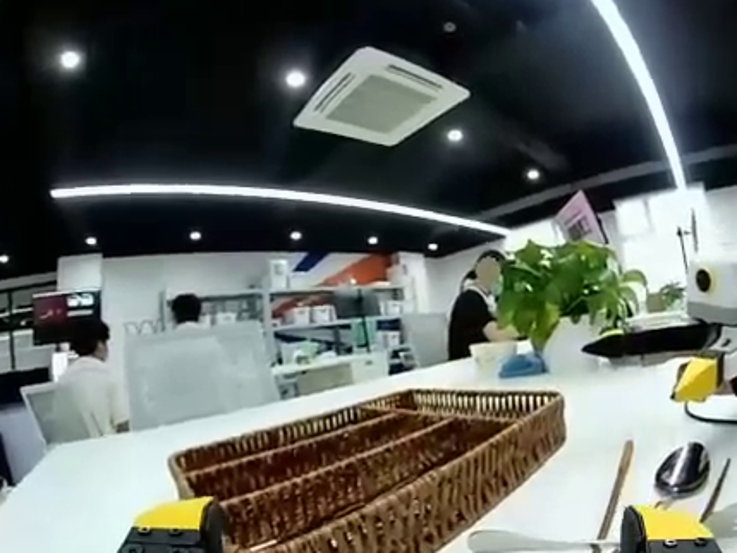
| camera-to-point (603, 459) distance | 234 millimetres |
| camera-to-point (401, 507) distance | 166 millimetres |
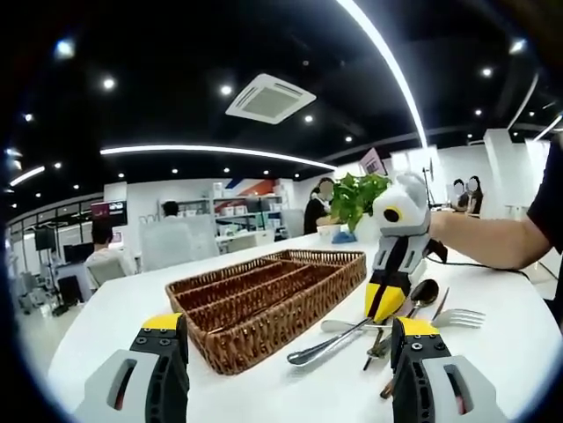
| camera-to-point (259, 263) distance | 448 millimetres |
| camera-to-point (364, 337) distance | 156 millimetres |
